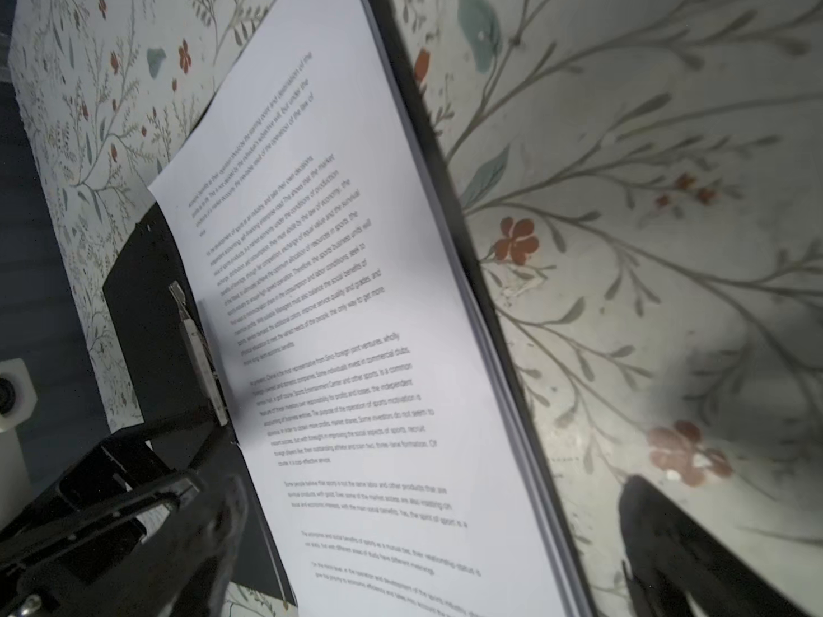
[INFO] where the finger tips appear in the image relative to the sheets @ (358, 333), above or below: Below.
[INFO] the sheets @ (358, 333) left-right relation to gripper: Left.
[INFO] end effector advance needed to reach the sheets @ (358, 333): 8.8 centimeters.
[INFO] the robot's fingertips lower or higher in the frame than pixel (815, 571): Higher.
